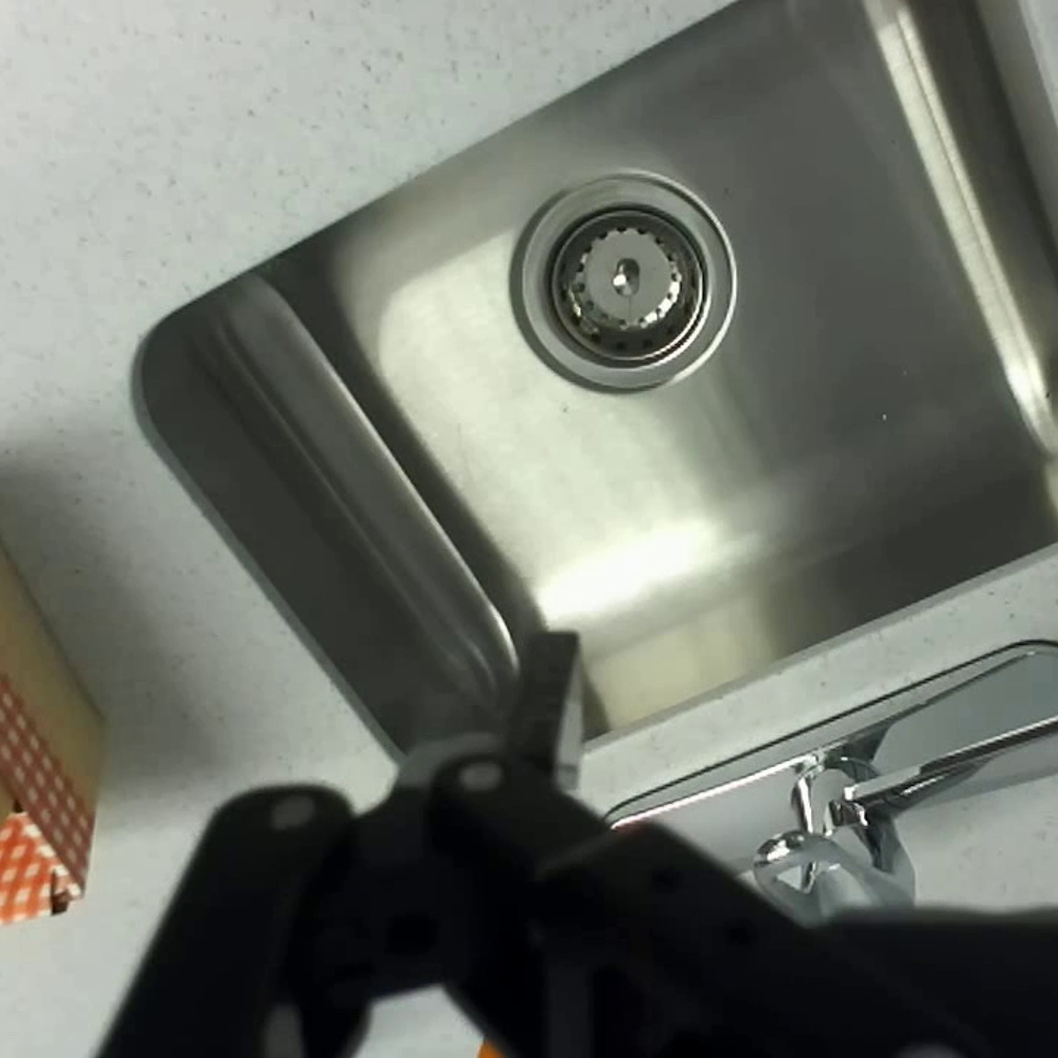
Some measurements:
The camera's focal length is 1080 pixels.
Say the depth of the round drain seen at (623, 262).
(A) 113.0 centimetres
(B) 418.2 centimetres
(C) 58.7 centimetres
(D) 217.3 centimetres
(C)
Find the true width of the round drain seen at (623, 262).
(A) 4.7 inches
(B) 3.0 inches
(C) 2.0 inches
(A)
